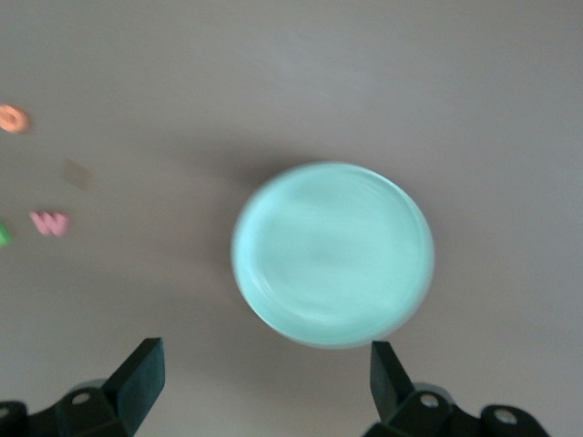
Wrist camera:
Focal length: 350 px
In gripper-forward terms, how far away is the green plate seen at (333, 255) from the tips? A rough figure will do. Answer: About 8 in.
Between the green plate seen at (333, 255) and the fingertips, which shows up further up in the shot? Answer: In the shot, the green plate seen at (333, 255) appears further up.
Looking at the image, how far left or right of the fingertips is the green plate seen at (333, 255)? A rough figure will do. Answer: Should be 2 in right.
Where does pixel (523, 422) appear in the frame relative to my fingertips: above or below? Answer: Pixel (523, 422) appears below the fingertips in the frame.
